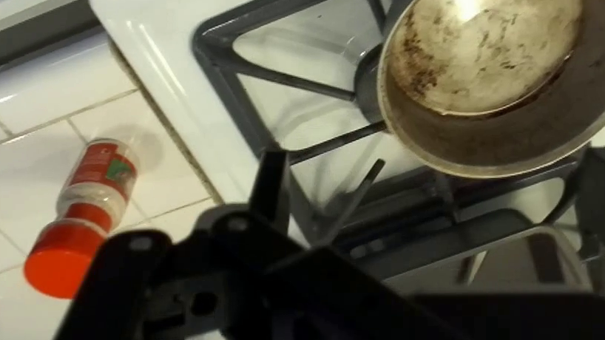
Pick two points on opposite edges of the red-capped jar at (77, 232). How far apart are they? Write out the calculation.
Physical size: about 12.0 cm
Edges: (45, 294), (123, 143)
Size in pixels = sqrt((123 - 45)^2 + (294 - 143)^2) = 170 px
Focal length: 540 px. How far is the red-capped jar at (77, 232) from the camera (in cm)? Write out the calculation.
Distance = focal length * physical size / size in pixels = 540 * 12.0 / 170 = 38.1 cm
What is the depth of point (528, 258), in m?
0.497
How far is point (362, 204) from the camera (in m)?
0.498
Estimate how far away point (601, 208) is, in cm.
14.6
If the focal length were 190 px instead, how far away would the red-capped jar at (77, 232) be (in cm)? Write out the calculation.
Distance = focal length * physical size / size in pixels = 190 * 12.0 / 170 = 13.4 cm
